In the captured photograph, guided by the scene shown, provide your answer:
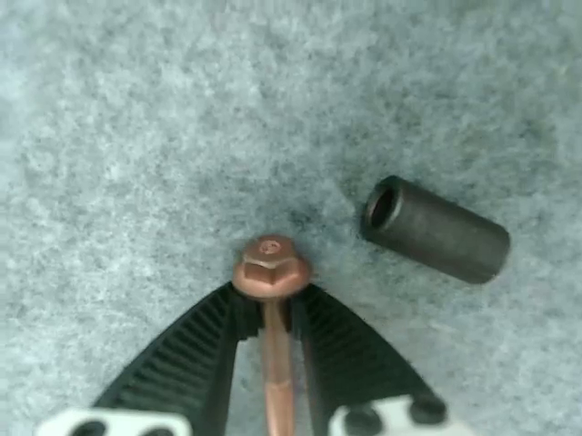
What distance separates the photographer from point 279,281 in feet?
0.35

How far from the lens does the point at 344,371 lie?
0.286 ft

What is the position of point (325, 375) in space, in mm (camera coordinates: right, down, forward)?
(7, 33, 86)

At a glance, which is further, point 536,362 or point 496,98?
point 536,362

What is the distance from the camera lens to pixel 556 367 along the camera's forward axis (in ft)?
0.45

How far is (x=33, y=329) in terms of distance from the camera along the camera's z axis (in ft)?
0.40

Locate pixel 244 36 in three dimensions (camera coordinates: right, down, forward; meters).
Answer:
(-0.010, -0.041, 0.094)

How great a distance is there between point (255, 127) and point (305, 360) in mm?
58

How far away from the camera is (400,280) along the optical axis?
0.398 ft

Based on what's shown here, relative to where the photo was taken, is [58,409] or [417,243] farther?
[58,409]

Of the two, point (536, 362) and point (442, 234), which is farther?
point (536, 362)

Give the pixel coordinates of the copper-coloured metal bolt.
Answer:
(271,273)

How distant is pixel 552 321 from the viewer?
130 mm

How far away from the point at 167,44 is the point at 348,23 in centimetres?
4.1

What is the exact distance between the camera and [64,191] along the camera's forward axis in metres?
0.11

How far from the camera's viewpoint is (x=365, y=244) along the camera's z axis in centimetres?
11.6

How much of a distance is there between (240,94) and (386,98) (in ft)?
0.12
